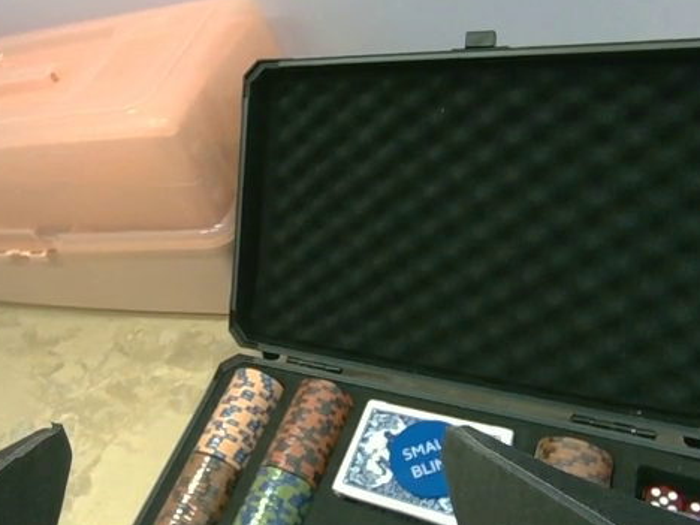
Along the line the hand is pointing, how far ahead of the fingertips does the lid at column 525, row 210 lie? roughly 237 mm
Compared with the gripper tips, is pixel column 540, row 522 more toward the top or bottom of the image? bottom
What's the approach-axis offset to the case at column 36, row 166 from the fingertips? roughly 353 mm
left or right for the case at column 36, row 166 left
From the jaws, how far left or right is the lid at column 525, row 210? 165 mm to the right
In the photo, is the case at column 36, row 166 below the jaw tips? no
